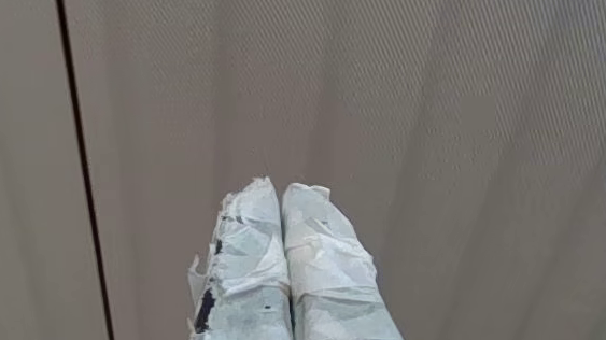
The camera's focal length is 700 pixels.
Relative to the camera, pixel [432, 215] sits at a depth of 346 millimetres.
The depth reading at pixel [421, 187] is 334 millimetres.
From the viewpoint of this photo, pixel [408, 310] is 390 millimetres away.
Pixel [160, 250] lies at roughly 342 millimetres from the camera.
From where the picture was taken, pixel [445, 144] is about 320 millimetres away.
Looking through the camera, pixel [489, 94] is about 305 millimetres away.
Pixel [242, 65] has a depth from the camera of 284 millimetres.
